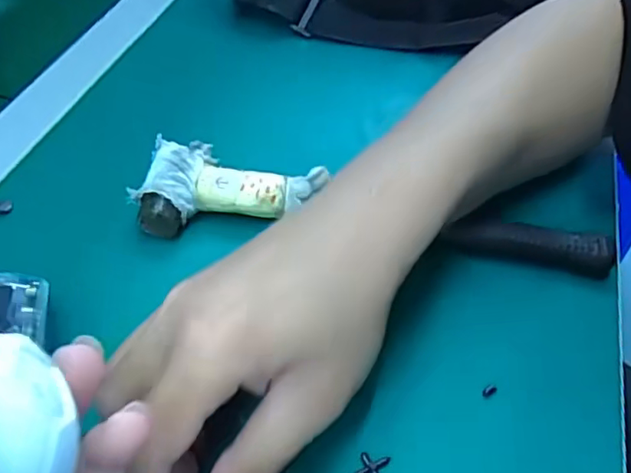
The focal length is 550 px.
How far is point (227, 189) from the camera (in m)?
0.285
